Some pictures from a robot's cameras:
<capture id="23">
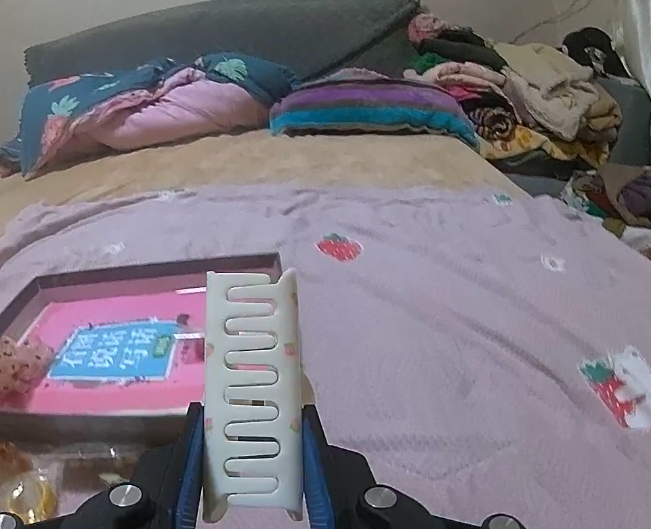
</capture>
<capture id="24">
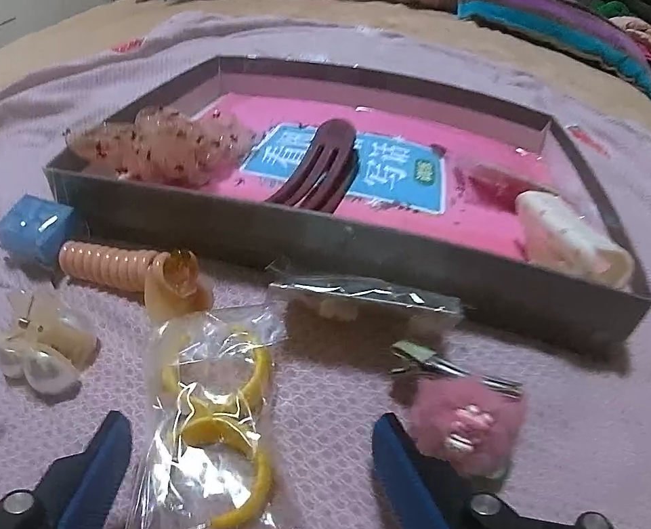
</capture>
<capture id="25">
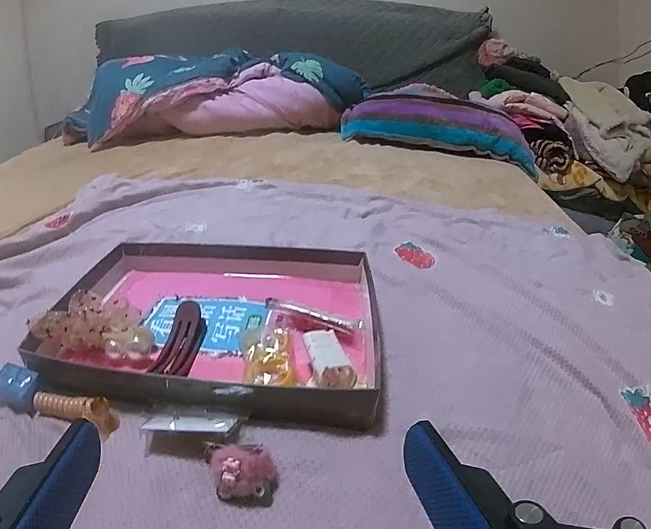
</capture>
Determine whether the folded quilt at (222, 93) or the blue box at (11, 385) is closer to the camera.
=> The blue box.
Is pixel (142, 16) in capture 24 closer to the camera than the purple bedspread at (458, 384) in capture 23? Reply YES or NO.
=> NO.
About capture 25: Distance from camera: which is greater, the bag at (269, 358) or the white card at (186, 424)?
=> The bag.
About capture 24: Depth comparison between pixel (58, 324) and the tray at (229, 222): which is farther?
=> The tray at (229, 222).
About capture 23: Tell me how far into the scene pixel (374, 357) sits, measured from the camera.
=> Around 337 mm.
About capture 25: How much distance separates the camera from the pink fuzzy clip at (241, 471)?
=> Around 225 mm.
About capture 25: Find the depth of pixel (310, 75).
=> Around 1326 mm.
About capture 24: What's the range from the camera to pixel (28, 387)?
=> Around 129 mm.
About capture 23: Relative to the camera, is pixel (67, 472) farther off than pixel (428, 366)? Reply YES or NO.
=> NO.
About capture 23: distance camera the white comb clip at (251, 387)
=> Around 105 mm.
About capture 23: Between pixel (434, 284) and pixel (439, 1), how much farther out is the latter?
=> Around 1421 mm.
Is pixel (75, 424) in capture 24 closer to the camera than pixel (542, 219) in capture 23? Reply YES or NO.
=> YES.
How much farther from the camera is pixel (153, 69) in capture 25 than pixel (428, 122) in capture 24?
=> 966 mm.
